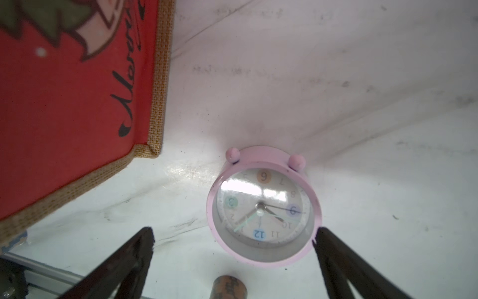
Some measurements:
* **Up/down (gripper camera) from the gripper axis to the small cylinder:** Down
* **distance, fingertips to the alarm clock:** 4.6cm
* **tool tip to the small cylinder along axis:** 3.1cm
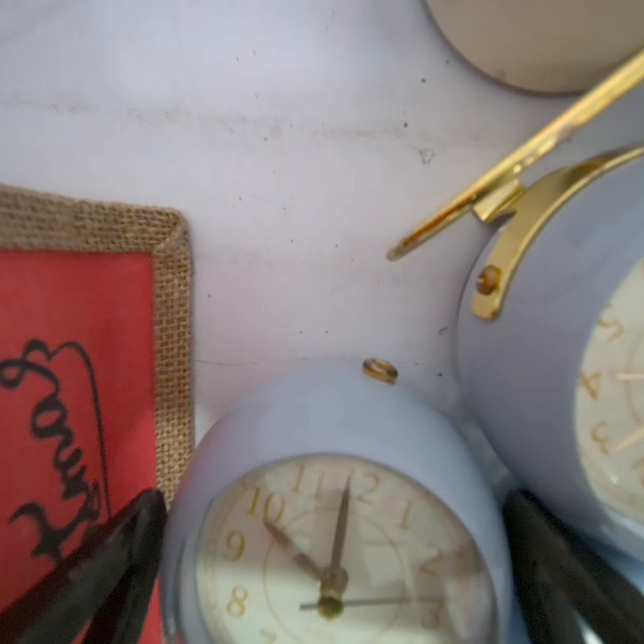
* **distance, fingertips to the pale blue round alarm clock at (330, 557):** 1.5cm
